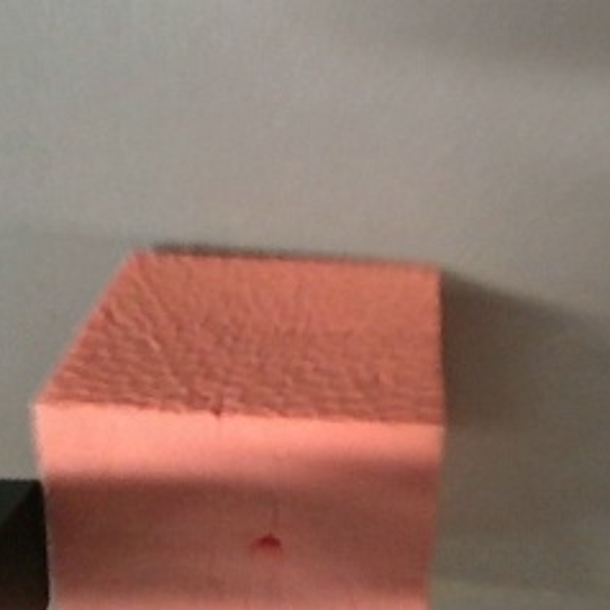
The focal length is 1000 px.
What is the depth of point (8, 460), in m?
0.221
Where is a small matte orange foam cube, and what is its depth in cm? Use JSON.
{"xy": [244, 408], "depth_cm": 14.2}
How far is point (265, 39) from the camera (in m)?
0.186
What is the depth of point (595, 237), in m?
0.189
